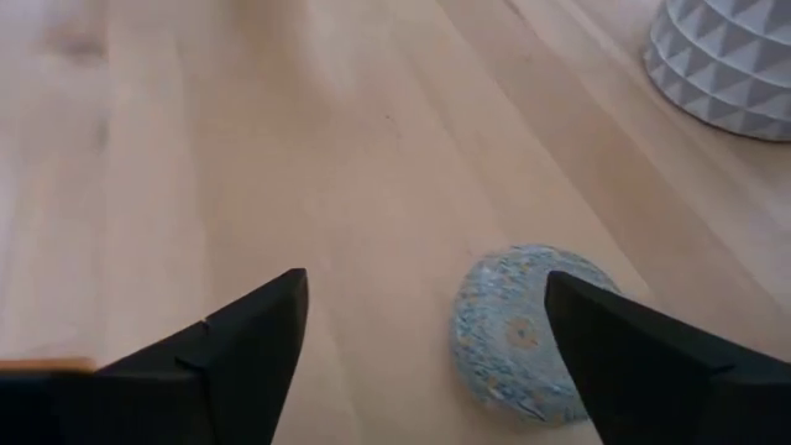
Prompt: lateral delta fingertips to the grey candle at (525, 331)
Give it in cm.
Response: Should be 3.5 centimeters to the right.

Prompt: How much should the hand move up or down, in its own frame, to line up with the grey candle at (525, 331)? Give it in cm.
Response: Move the gripper 2.9 centimeters down.

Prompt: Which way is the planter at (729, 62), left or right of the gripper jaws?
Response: Confirmed: right.

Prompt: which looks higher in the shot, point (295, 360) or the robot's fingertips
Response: The robot's fingertips are higher in the shot.

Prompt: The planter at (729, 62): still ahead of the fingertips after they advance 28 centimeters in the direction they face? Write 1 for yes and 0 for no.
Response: 0

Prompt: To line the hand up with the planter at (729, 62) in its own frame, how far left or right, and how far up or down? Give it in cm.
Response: Move the gripper 16.2 centimeters to the right and 5.9 centimeters up.

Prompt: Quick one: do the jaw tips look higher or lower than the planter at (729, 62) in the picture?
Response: In the picture, the jaw tips appear lower than the planter at (729, 62).

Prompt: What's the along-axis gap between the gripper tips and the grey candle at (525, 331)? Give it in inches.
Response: Approximately 0.8 inches.

